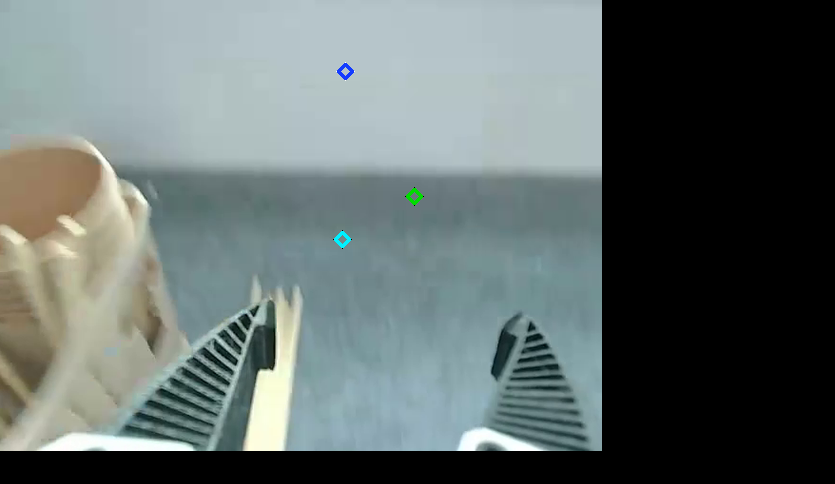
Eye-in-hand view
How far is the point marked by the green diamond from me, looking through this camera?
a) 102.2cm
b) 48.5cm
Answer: b
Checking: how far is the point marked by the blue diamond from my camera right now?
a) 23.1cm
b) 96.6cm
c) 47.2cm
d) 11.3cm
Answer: c
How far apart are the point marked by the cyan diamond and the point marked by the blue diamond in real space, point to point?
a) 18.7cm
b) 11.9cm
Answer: a
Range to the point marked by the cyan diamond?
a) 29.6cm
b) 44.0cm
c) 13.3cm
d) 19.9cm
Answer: b
